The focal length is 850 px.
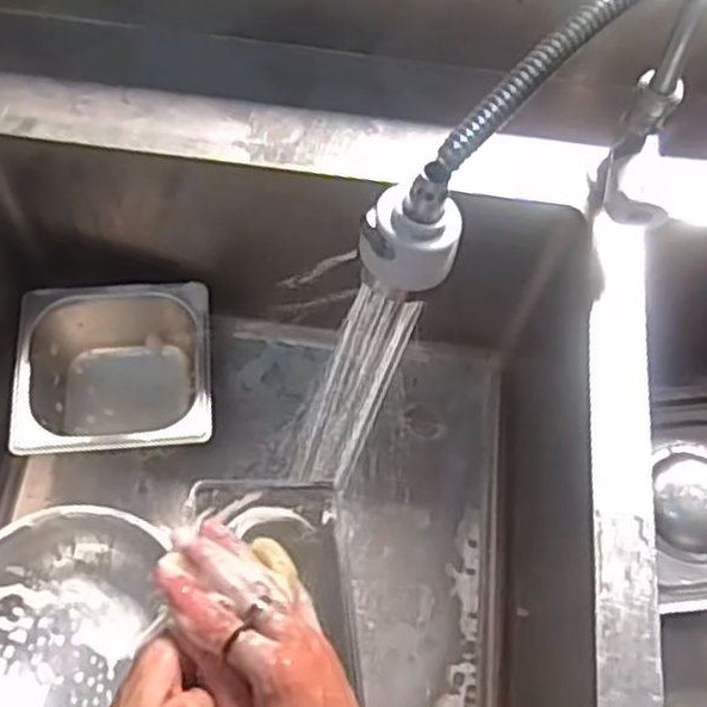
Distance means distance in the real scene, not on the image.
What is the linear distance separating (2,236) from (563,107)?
54.7cm

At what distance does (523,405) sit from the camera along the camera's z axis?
0.877 meters

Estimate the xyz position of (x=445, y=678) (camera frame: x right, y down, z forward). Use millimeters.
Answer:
(85, 301, 808)

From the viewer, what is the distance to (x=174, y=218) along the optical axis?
0.750m

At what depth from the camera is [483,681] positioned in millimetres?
795

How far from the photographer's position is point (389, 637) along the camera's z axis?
813 mm

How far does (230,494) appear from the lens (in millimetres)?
494

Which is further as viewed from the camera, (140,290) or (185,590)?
(140,290)

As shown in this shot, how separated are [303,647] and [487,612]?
0.436 m

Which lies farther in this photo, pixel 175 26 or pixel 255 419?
pixel 255 419

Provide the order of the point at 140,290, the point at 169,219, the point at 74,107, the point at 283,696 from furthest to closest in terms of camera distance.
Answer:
the point at 140,290 → the point at 169,219 → the point at 74,107 → the point at 283,696

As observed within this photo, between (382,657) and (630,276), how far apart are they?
420mm

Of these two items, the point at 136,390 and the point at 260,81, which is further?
the point at 136,390

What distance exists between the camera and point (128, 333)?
35.20 inches

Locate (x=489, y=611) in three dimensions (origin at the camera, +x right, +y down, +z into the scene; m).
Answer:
(0.129, 0.243, 0.822)

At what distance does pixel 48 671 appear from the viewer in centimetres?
78.4

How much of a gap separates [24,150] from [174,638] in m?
0.422

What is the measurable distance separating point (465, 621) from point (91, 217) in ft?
1.687

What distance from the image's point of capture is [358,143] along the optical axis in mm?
677

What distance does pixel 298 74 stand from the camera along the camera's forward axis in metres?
0.713

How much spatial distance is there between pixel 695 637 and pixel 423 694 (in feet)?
0.907

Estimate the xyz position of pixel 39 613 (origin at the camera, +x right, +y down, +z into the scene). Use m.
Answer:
(-0.289, 0.238, 0.804)

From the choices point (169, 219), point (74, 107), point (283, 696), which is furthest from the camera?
point (169, 219)
